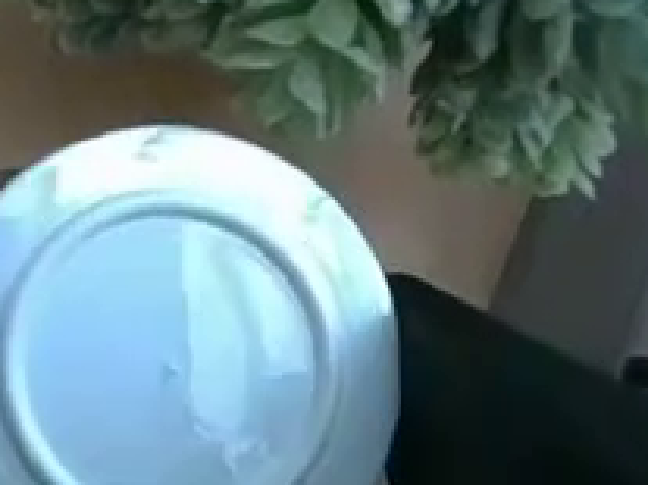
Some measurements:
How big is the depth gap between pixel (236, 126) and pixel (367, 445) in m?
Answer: 0.11 metres
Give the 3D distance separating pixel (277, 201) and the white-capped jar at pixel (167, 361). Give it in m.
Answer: 0.02 metres
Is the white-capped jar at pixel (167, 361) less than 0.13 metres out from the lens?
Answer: Yes
